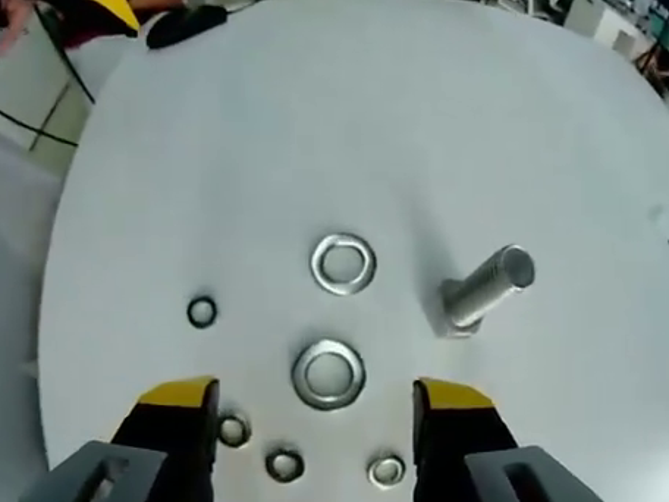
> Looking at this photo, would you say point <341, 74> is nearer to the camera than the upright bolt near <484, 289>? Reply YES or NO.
NO
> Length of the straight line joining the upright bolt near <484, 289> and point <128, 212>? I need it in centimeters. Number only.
21.4
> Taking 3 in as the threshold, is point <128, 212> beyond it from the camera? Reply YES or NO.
YES
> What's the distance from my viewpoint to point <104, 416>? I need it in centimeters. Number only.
12.3
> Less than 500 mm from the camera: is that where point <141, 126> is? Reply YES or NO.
YES
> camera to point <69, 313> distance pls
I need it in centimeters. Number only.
14.6
